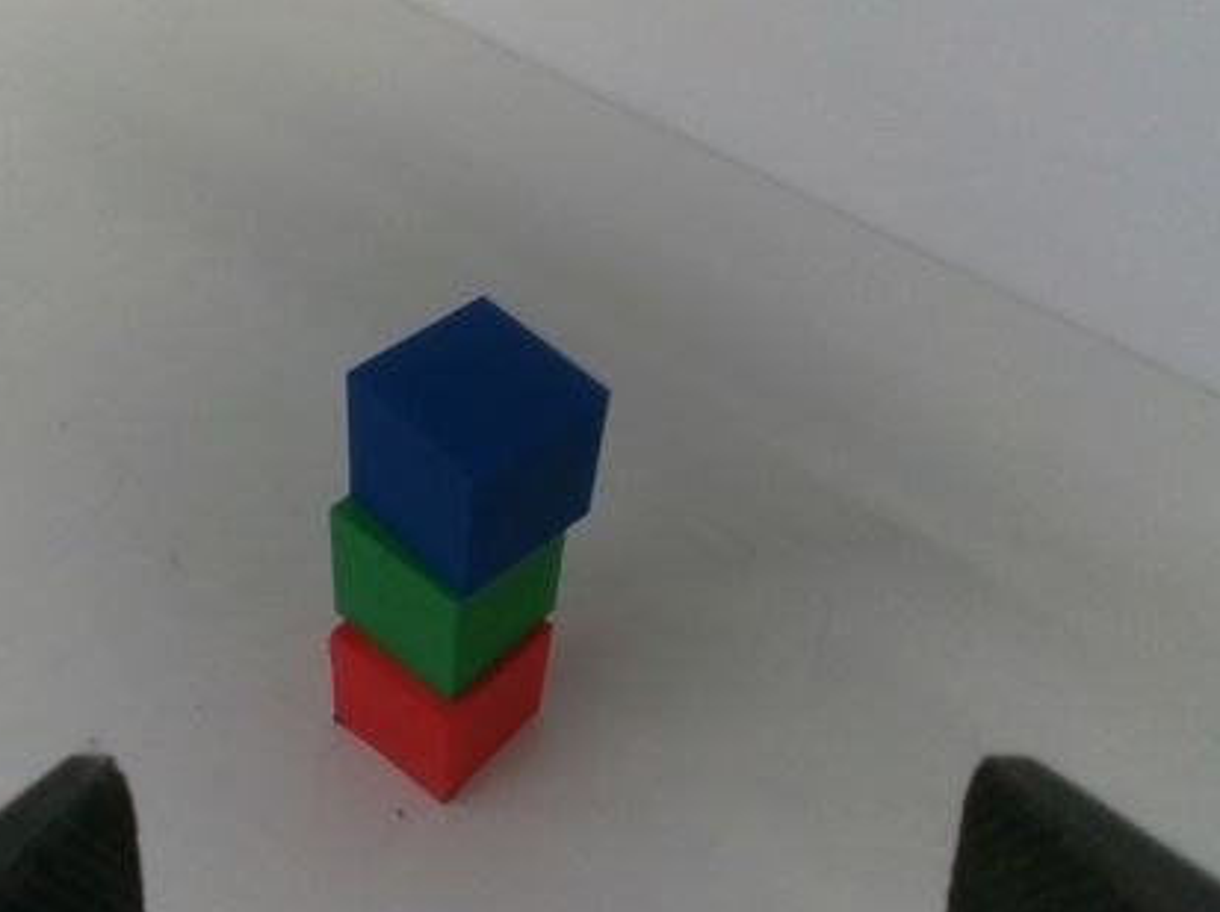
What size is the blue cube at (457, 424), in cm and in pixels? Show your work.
Real span ≈ 6.9 cm
Edges: (381, 355), (568, 523)
Span in the image = √((568 − 381)² + (523 − 355)²) = 251 px
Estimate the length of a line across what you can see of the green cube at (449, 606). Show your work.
Real span ≈ 6.2 cm
Edges: (333, 587), (537, 622)
Span in the image = √((537 − 333)² + (622 − 587)²) = 207 px
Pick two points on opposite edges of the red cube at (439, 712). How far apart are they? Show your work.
Real span ≈ 6.6 cm
Edges: (335, 712), (536, 712)
Span in the image = 536 − 335 = 201 px
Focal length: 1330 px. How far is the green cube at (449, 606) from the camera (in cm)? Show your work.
Distance = focal length × real span ÷ span in the image = 1330 × 6.2 ÷ 207 = 39.8 cm
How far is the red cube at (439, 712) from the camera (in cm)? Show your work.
Distance = focal length × real span ÷ span in the image = 1330 × 6.6 ÷ 201 = 43.7 cm
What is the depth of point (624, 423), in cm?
54.1
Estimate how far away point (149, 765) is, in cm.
43.2
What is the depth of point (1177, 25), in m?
0.490
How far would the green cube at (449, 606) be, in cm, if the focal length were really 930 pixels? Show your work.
Distance = focal length × real span ÷ span in the image = 930 × 6.2 ÷ 207 = 27.9 cm
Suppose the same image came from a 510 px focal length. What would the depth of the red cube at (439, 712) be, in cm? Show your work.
Distance = focal length × real span ÷ span in the image = 510 × 6.6 ÷ 201 = 16.7 cm
